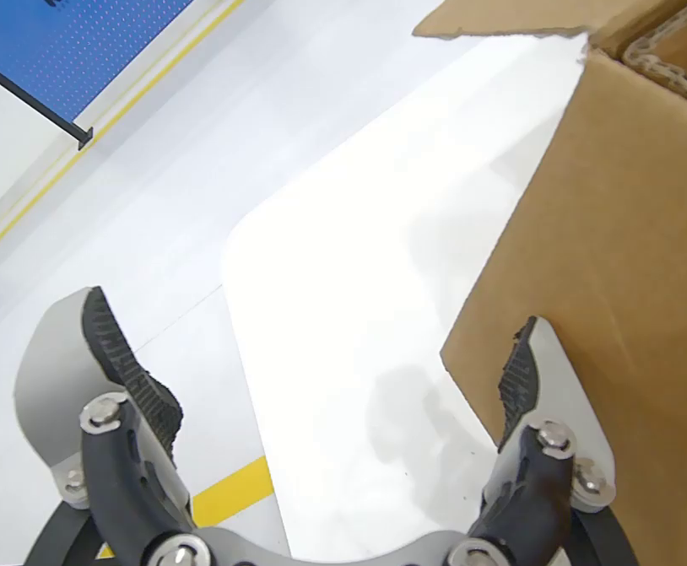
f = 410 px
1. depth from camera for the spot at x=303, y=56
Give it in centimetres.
about 172 centimetres
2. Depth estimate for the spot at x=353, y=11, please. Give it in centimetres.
about 169 centimetres
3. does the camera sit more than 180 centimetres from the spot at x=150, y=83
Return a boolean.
true
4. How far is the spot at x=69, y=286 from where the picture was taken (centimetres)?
about 190 centimetres
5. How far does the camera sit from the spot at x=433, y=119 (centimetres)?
about 35 centimetres
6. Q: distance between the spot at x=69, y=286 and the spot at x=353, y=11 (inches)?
about 71 inches
